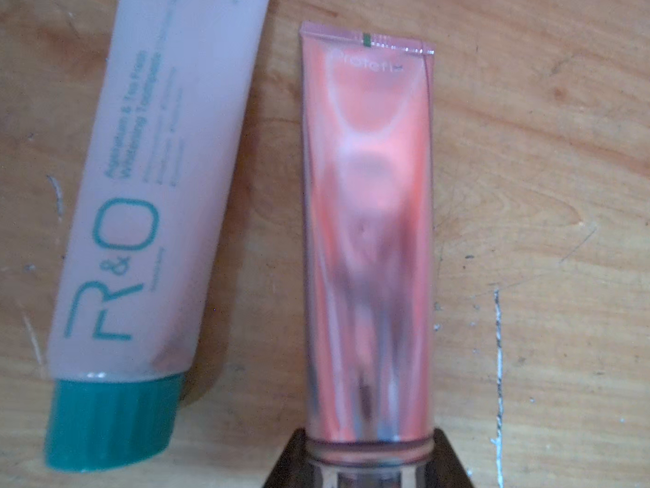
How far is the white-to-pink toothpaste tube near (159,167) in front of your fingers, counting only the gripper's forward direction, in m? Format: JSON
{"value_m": 0.031}
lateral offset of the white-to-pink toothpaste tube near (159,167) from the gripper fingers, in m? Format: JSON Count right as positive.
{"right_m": -0.060}
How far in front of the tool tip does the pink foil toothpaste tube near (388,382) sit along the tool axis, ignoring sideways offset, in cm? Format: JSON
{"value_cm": 0.7}
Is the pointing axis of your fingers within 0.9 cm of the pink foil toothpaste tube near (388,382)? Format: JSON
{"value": false}
